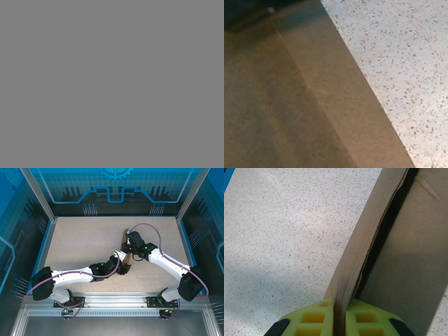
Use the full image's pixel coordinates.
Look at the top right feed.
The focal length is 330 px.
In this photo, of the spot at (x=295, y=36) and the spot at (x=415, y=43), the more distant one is the spot at (x=415, y=43).
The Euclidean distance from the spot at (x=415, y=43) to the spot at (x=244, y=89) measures 284 mm.
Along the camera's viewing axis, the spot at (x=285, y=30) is 94 mm out.
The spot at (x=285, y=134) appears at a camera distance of 86 mm.
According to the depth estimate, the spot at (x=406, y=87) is 316 mm from the camera.
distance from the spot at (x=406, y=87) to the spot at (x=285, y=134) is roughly 244 mm
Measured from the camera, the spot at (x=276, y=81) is 90 mm away.
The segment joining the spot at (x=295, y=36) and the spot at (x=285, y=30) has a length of 4 mm.
